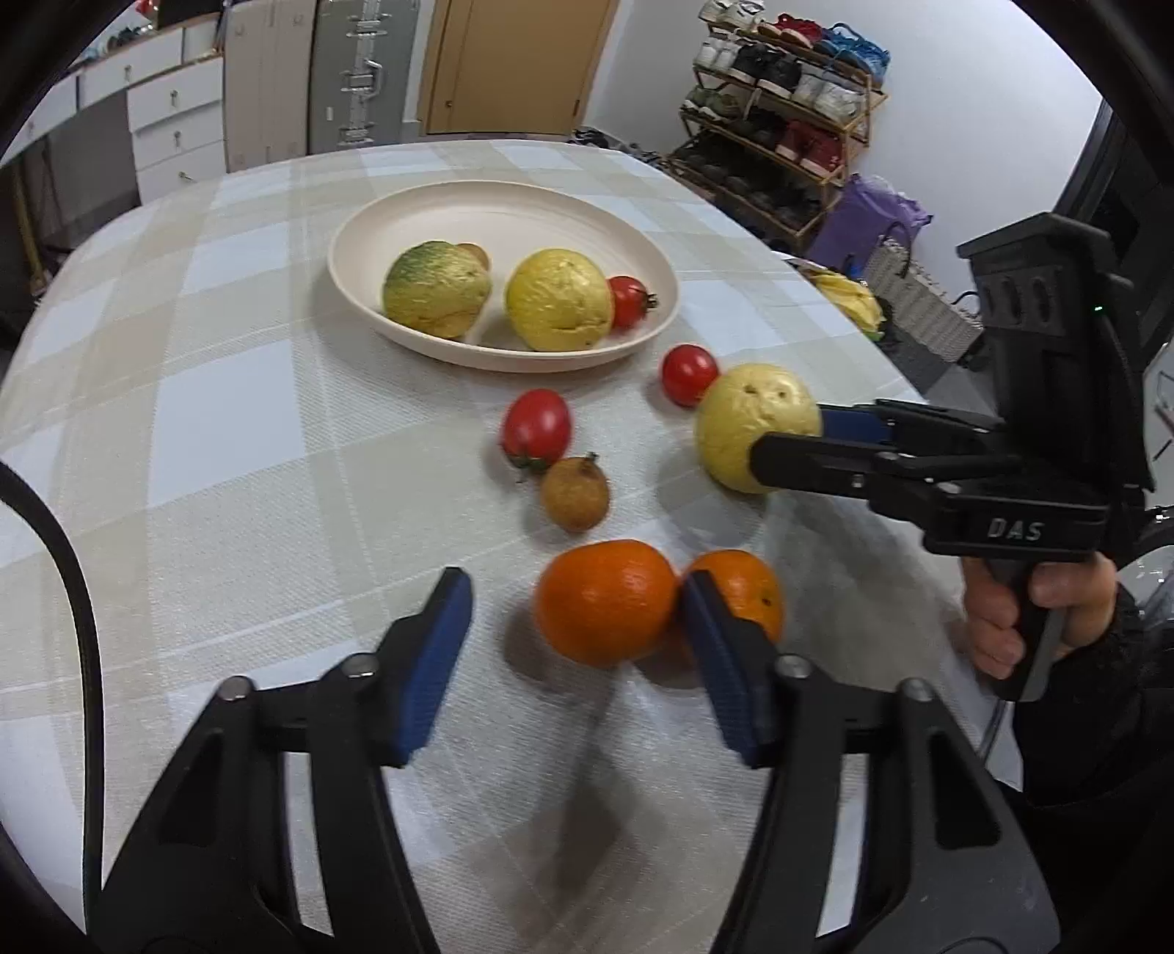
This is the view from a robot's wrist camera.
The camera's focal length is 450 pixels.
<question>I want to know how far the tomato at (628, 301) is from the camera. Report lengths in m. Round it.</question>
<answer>It's roughly 0.22 metres from the lens.</answer>
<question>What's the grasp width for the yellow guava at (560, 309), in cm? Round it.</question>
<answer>Approximately 5 centimetres.</answer>
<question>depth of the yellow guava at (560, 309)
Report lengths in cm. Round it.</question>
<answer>I'd estimate 18 centimetres.</answer>
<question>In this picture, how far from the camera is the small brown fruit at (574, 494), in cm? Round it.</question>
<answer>It's 15 centimetres away.</answer>
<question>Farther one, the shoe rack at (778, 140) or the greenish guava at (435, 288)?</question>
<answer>The shoe rack, it's more distant.</answer>
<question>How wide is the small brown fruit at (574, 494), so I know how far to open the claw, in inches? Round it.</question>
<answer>Something like 1 inch.</answer>
